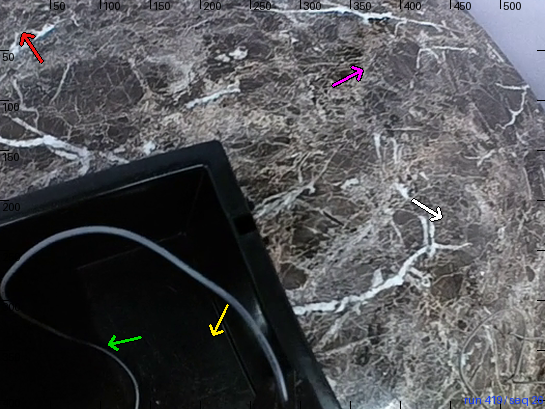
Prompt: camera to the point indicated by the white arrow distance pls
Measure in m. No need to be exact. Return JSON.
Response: {"result_m": 0.26}

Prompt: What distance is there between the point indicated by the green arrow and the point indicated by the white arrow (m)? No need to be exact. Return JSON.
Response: {"result_m": 0.25}

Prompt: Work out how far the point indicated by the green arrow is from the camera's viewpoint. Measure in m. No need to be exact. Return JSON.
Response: {"result_m": 0.16}

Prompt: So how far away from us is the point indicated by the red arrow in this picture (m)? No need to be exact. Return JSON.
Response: {"result_m": 0.21}

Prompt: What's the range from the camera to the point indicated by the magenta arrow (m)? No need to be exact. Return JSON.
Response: {"result_m": 0.30}

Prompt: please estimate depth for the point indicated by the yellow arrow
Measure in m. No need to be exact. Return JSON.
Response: {"result_m": 0.18}

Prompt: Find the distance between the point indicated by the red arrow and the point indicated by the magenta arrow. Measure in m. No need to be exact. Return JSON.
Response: {"result_m": 0.29}

